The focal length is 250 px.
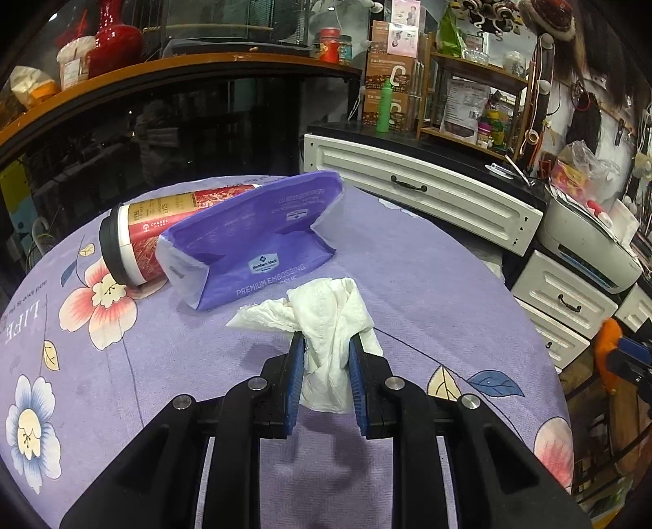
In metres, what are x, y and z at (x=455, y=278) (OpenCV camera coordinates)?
(0.140, 0.005, 0.247)

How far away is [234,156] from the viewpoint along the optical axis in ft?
4.350

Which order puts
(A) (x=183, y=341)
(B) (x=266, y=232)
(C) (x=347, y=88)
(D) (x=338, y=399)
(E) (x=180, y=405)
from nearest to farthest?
(E) (x=180, y=405) → (D) (x=338, y=399) → (A) (x=183, y=341) → (B) (x=266, y=232) → (C) (x=347, y=88)

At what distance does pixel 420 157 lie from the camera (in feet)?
2.006

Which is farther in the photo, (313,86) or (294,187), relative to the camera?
(313,86)

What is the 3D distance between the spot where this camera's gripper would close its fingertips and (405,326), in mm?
95

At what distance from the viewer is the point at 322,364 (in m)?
0.106

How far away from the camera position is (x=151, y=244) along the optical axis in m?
0.177

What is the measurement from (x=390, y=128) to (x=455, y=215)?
430mm

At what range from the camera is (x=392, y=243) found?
28.4cm

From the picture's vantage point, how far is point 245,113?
3.987 ft

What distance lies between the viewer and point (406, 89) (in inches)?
27.51

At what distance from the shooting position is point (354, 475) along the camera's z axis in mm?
112

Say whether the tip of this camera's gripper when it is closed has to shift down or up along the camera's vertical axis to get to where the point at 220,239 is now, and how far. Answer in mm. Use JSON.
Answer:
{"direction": "up", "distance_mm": 60}

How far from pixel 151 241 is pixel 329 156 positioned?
70.3cm

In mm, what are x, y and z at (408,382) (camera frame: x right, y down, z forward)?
(28, 37, 77)

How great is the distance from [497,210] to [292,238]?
1.961 feet

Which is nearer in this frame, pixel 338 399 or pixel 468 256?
pixel 338 399

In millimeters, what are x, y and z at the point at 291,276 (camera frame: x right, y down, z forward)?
(-33, 2, 234)

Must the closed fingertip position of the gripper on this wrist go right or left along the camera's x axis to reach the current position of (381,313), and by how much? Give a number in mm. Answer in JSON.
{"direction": "right", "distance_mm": 46}

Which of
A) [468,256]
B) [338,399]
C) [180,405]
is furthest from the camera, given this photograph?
[468,256]

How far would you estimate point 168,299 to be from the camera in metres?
0.203

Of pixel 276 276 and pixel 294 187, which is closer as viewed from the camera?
pixel 294 187

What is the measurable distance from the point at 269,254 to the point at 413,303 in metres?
0.138

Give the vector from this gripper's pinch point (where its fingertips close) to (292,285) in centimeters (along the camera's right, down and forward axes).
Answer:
(-3.1, -2.4, 9.7)

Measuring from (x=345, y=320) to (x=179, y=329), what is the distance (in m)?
0.151

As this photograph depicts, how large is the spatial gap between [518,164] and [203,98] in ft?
6.274
